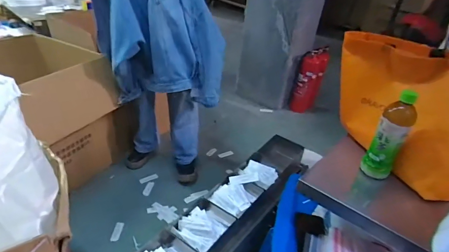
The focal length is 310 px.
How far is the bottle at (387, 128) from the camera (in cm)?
68.2
